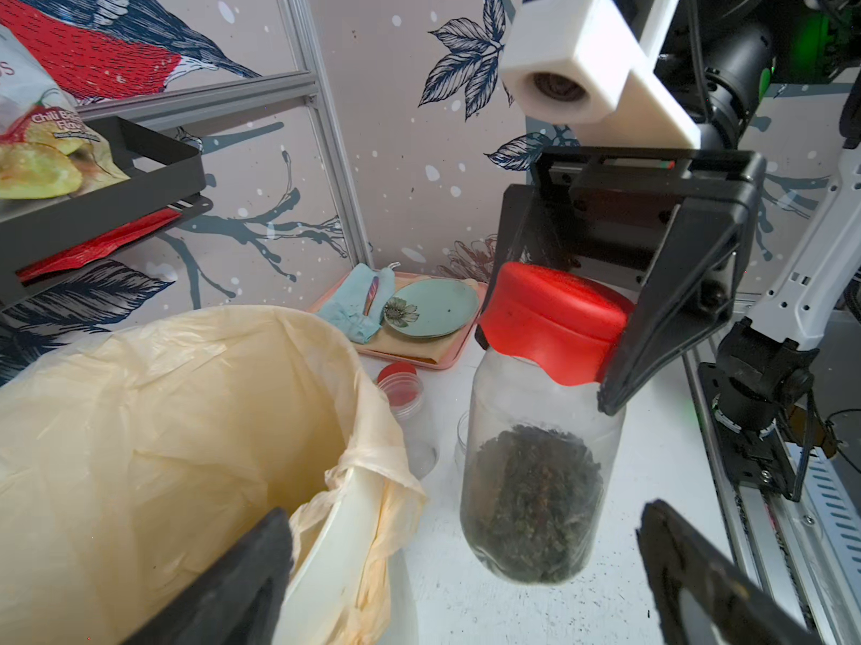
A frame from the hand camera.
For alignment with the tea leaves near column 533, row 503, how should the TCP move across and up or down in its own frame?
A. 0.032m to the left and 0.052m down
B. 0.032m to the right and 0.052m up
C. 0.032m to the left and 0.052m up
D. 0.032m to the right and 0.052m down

D.

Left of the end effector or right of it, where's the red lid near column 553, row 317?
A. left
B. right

B.

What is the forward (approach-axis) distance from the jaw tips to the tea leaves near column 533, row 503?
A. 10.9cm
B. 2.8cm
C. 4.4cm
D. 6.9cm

C.

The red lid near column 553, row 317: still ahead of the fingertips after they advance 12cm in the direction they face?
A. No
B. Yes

A.

